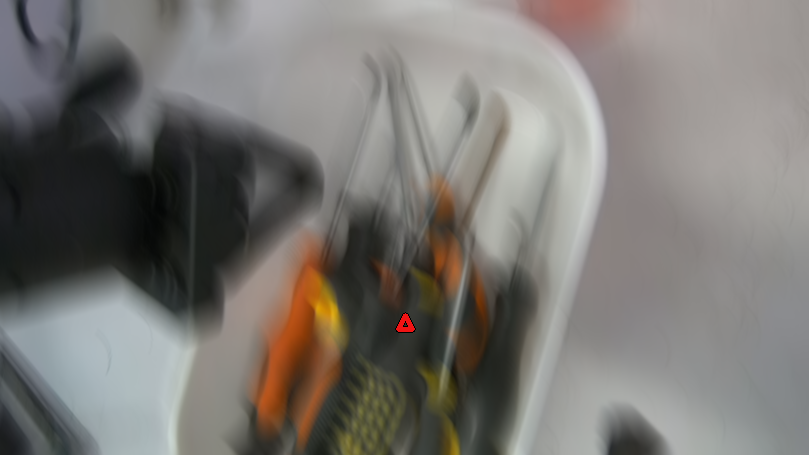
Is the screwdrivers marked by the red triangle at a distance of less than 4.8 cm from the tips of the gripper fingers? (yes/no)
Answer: no
